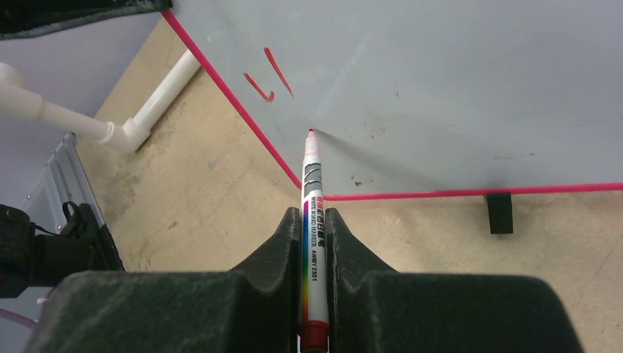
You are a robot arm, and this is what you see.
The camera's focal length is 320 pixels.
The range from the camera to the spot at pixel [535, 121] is 157 mm.
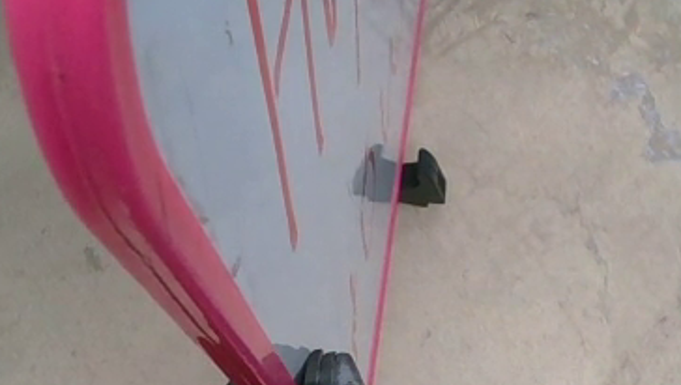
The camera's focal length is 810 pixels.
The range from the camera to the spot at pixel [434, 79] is 406 mm.
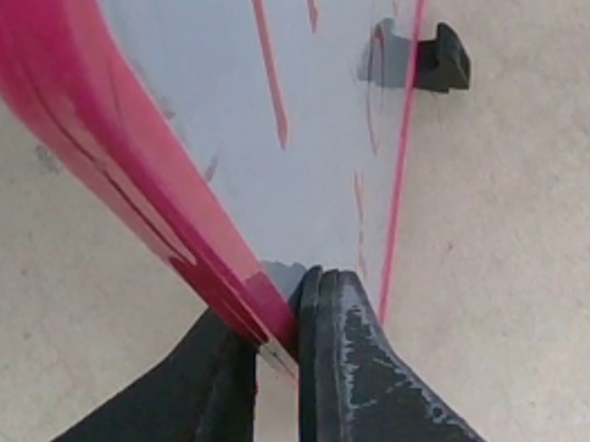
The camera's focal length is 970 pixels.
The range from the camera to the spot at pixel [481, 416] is 343 mm.
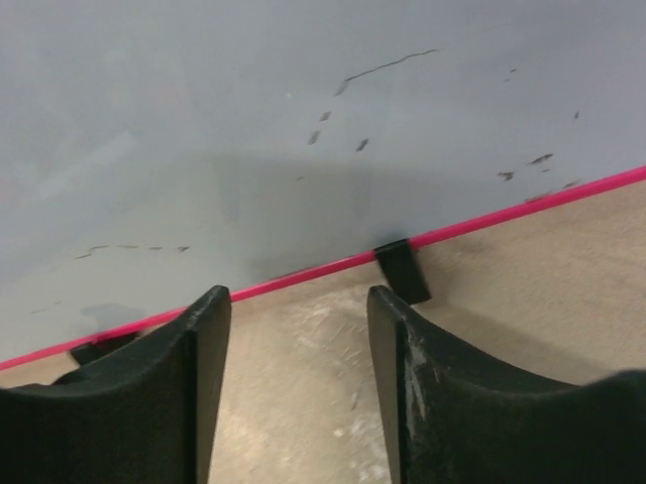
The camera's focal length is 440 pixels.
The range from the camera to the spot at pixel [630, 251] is 156 mm.
